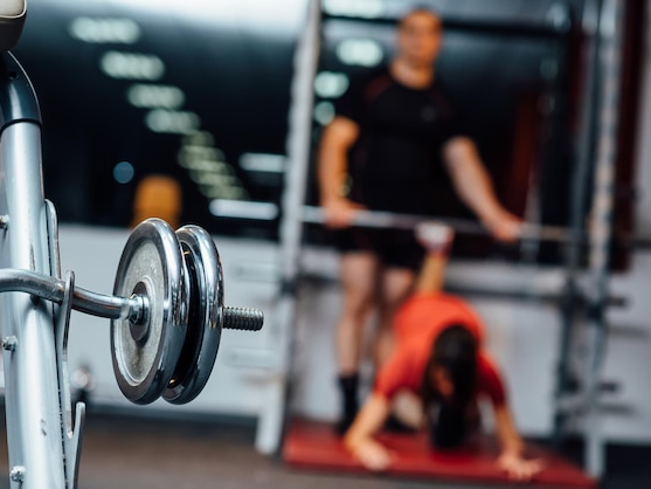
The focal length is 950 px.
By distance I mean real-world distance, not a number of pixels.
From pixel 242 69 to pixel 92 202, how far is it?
203 cm

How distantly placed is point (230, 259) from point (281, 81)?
220 centimetres

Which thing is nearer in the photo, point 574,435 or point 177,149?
point 574,435

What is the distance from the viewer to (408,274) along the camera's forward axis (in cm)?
328

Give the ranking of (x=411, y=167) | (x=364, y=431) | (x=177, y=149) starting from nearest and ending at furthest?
(x=364, y=431) < (x=411, y=167) < (x=177, y=149)

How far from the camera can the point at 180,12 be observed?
5003mm

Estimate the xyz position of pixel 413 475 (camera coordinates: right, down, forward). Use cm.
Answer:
(25, 65, 269)

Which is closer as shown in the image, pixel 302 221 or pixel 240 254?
pixel 302 221

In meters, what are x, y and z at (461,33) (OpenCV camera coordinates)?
(0.59, -0.92, 4.17)

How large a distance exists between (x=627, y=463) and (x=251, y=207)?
1.68 m

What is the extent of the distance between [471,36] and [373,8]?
32.1 inches

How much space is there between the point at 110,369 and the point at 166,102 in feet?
5.70

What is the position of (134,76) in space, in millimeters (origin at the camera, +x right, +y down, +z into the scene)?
(-952, -838, 4778)

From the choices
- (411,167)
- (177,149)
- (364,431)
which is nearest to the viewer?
(364,431)

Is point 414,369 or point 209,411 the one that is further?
point 209,411

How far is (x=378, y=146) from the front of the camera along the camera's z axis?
10.7 feet

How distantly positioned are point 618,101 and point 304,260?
1.26 m

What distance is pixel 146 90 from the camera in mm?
4684

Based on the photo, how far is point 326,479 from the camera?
2.63 metres

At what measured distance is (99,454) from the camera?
2633 mm

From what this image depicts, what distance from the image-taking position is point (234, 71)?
5.71 m

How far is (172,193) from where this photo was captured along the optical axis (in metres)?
3.99

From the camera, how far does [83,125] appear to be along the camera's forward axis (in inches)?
170
